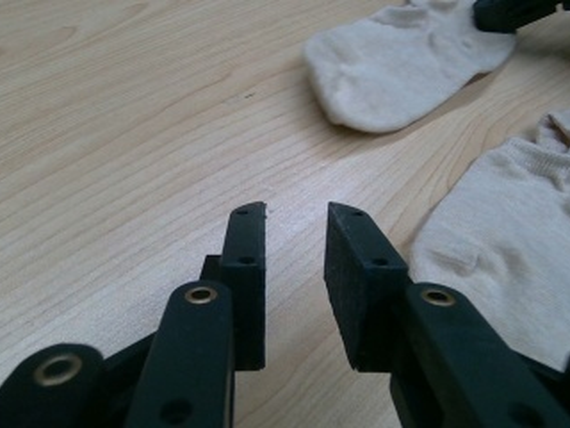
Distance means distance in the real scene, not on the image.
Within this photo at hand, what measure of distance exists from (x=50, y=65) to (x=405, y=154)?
197 mm

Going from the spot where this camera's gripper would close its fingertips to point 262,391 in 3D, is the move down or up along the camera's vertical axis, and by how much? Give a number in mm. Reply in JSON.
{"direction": "down", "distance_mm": 50}

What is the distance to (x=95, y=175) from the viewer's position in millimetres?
166

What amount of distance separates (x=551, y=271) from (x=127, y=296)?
0.167m

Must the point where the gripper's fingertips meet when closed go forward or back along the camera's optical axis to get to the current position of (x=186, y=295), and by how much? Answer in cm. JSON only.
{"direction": "back", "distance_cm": 4.4}

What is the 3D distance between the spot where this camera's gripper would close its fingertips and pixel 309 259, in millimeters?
43

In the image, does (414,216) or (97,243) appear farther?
(414,216)

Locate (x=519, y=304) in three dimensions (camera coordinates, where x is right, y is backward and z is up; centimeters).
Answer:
(8.9, -15.4, -3.5)

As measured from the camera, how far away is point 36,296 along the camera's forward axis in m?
0.133

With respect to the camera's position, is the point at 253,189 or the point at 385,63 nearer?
the point at 253,189

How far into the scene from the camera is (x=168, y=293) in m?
0.140

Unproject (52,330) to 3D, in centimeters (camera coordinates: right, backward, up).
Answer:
(-8.0, -12.7, -4.0)

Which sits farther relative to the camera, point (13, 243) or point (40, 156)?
point (40, 156)

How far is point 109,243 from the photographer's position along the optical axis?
5.83 inches

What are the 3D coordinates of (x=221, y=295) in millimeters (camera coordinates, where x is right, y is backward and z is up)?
(-12, -70, -15)

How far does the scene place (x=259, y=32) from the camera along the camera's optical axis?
0.244 metres

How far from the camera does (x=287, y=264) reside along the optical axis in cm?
15.2

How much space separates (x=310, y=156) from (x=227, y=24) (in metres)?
0.122

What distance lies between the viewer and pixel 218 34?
23.8 centimetres

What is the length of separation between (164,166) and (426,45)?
0.178 m

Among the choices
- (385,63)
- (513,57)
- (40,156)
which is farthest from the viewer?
(513,57)

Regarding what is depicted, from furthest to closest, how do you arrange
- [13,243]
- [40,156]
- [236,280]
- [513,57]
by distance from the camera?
[513,57], [40,156], [13,243], [236,280]

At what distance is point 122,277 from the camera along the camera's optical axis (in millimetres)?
141

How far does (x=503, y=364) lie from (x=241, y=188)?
130 millimetres

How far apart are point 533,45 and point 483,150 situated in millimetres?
120

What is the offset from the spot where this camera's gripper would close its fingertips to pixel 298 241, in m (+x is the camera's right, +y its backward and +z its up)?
(0.003, -0.045, -0.004)

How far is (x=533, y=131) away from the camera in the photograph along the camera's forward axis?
0.215 meters
